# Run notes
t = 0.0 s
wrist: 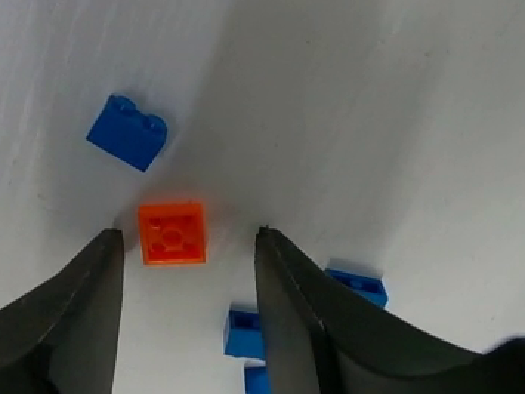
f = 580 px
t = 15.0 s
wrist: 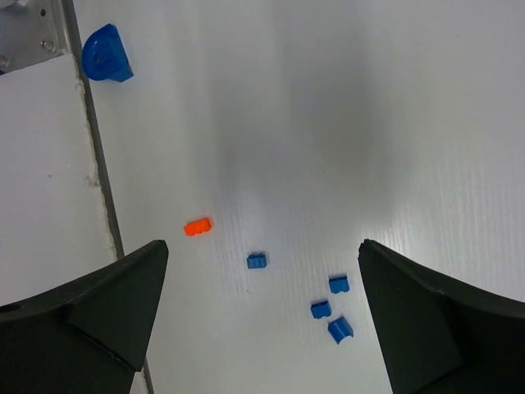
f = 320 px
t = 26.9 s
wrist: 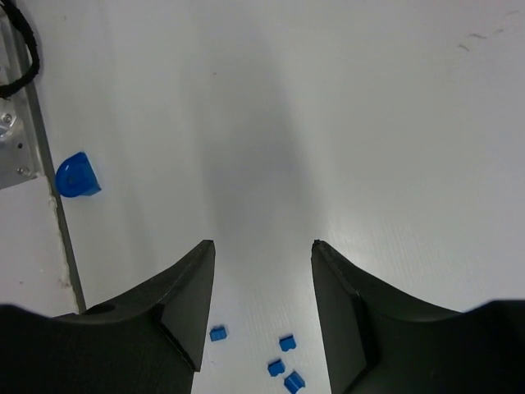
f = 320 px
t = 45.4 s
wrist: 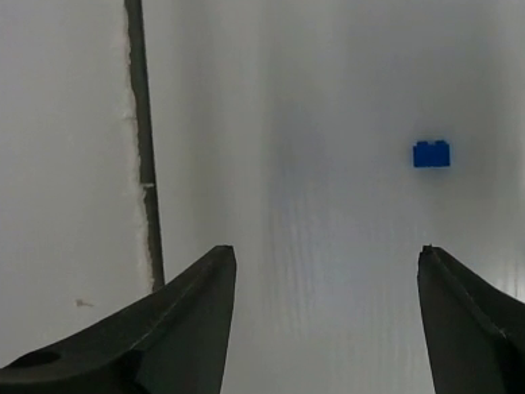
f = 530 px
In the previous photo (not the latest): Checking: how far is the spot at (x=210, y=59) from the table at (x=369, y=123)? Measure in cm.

Roughly 18.6 centimeters.

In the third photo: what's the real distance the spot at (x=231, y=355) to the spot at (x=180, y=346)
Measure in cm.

About 28.1 centimeters.

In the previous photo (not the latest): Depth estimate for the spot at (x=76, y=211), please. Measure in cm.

Roughly 36.3 centimeters.

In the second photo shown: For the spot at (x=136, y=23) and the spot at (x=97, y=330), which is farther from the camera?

Probably the spot at (x=136, y=23).

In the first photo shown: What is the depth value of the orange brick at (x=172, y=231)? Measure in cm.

Approximately 14.6 centimeters.

